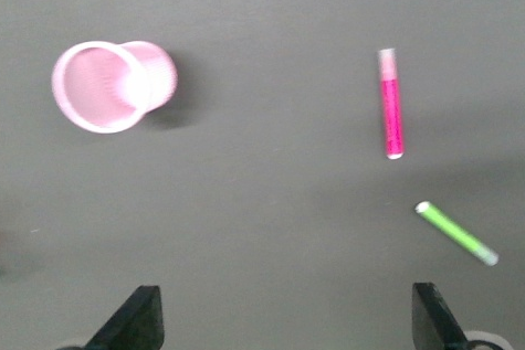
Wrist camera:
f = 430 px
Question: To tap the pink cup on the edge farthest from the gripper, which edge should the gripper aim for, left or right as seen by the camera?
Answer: left

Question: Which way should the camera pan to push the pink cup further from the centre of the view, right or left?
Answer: right

